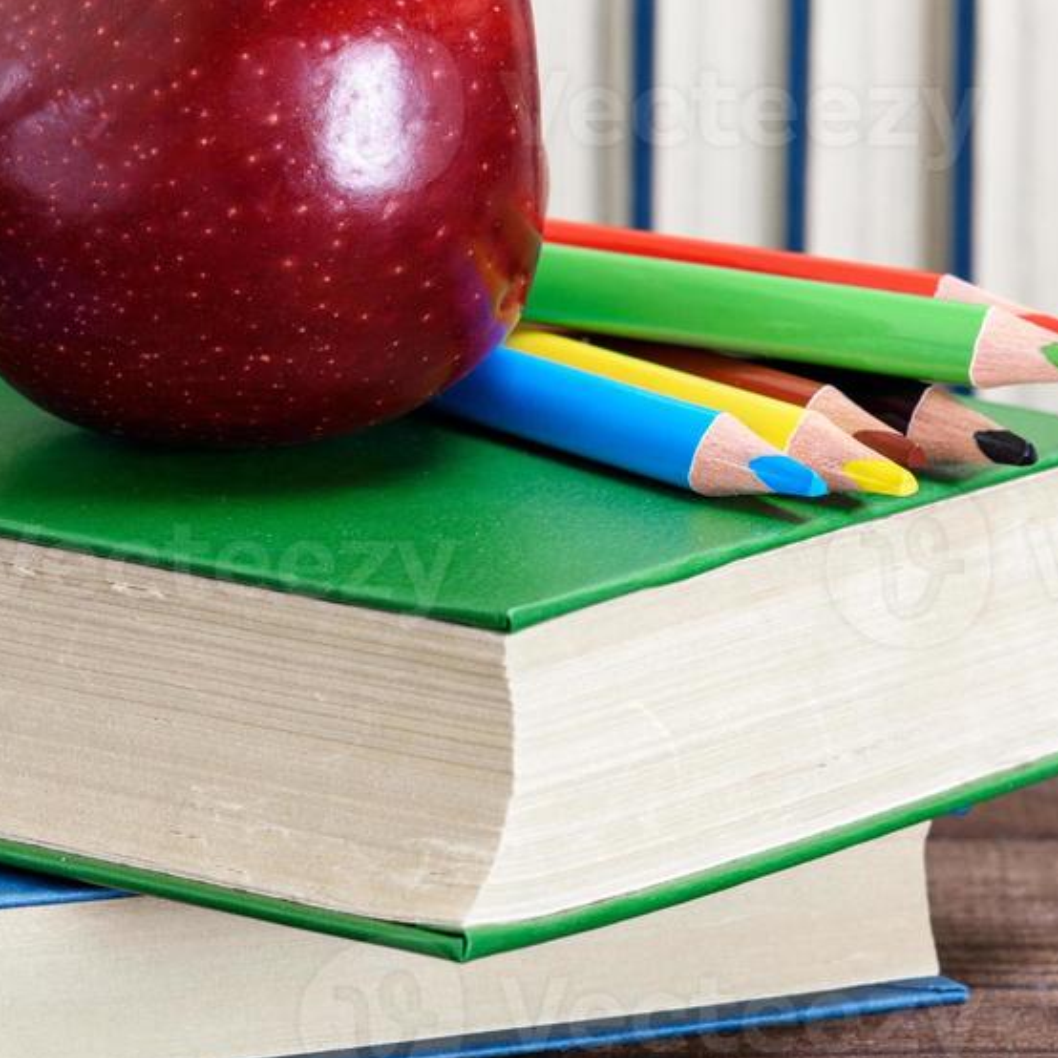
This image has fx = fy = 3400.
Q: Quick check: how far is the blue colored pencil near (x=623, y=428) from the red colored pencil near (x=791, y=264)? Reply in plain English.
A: 53 millimeters
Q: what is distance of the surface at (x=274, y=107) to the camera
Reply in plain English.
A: 384 millimeters from the camera.
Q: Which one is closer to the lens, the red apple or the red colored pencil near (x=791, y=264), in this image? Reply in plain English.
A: The red apple, I think.
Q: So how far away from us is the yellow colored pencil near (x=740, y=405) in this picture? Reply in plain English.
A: The depth is 406 millimeters.
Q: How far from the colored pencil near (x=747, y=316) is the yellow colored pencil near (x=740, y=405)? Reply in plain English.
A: About 25 millimeters, straight-line.
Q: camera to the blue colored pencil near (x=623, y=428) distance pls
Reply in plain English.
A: About 402 millimeters from the camera.
